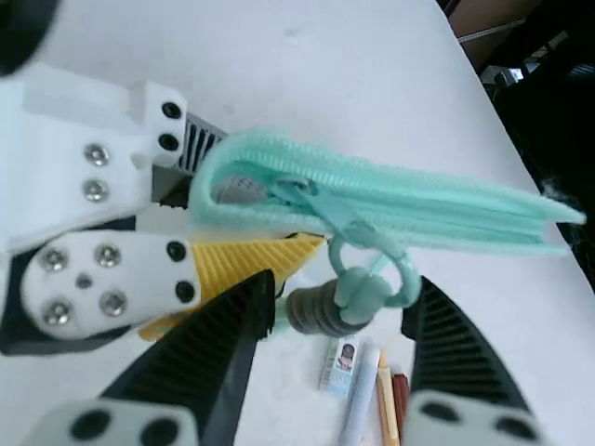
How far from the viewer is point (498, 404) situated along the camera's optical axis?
0.078 meters

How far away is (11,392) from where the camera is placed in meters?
0.239

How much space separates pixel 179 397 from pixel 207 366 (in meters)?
0.010

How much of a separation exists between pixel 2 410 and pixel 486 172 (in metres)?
0.457

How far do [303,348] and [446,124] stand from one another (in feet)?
0.954

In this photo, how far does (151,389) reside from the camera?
3.25 inches

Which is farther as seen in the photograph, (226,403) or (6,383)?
(6,383)

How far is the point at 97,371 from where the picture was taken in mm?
259

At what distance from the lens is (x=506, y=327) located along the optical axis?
1.291 feet

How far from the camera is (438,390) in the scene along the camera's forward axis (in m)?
0.082

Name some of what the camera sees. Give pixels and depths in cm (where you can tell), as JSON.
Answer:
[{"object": "pens", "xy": [387, 400], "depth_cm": 31.9}, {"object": "pouch", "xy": [399, 201]}]

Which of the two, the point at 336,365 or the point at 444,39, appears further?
the point at 444,39

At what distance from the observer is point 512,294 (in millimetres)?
410

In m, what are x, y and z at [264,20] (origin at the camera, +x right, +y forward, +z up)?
(-0.040, 0.407, 0.196)

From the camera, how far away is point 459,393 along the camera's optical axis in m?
0.082

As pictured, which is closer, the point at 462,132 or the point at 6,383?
the point at 6,383

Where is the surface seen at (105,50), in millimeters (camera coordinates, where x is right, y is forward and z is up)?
(-160, 336, 138)

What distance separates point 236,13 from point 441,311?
1.233 ft
